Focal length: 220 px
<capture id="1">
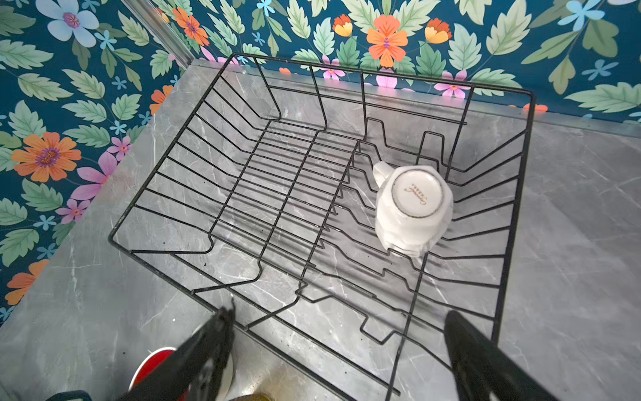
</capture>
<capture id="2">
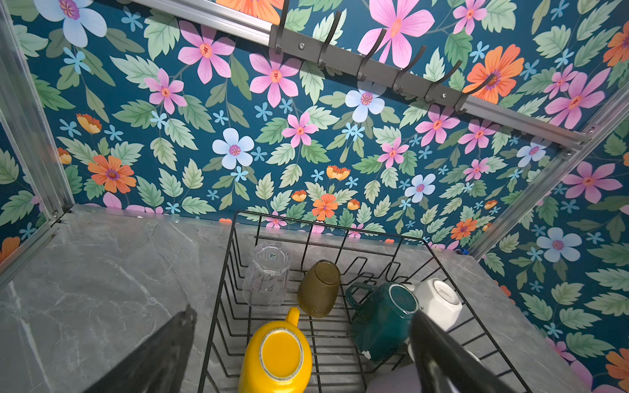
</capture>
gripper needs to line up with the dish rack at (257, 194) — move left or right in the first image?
Left

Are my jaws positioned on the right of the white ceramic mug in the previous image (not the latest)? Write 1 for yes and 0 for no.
0

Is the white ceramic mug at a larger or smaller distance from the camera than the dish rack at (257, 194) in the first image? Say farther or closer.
Closer

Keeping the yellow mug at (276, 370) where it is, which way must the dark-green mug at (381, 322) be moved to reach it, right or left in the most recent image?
Left

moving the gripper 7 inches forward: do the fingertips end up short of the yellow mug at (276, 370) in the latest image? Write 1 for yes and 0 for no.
0

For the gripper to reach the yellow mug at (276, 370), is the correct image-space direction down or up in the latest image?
Down

